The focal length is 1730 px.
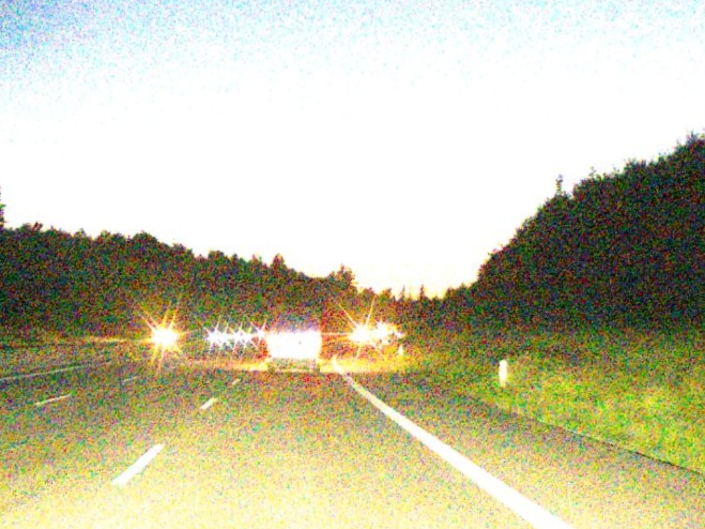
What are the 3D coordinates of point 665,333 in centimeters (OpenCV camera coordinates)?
(761, 160, 4209)

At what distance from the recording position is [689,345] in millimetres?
40418

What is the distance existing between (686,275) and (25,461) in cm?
3772

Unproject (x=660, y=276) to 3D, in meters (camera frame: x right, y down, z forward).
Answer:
(10.31, 0.40, 58.14)

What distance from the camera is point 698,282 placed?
5139cm

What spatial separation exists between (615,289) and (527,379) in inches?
996

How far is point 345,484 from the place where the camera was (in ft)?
57.5

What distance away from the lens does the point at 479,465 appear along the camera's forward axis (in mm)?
20410

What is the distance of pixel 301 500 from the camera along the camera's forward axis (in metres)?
15.8

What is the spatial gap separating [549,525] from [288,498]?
2.95 metres

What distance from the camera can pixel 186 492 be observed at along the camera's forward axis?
645 inches

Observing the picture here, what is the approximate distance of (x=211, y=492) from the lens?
16460mm

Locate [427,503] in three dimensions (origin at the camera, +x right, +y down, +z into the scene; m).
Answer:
(0.68, 2.08, 15.69)

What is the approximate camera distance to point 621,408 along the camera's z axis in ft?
98.7

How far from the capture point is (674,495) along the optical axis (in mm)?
17232

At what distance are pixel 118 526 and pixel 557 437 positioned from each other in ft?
46.4
